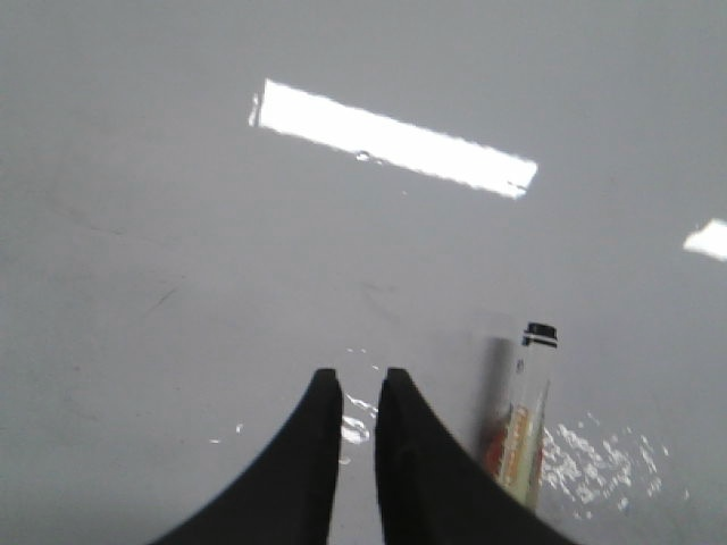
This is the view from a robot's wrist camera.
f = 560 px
Q: Does the point at (416,517) lie farther from the camera than the point at (181,217)?
A: Nope
Q: Length of the straight line joining the point at (181,217) and the point at (245,267)? (Unit: centimetres)
A: Estimated: 3.6 centimeters.
Q: Estimate the distance from the camera to the point at (155,94). (Unit: centimetres)
A: That's 25.0 centimeters.
Q: Estimate, in the real 3D scene, the distance from the point at (436,189) to the point at (264,351). (Unit: centimetres)
A: Just about 11.8 centimeters.
Q: depth of the point at (245,267)
(Unit: centimetres)
A: Depth: 25.3 centimeters.
Q: Report the depth value at the point at (436,189). (Unit: centimetres)
A: Roughly 28.7 centimeters from the viewpoint.
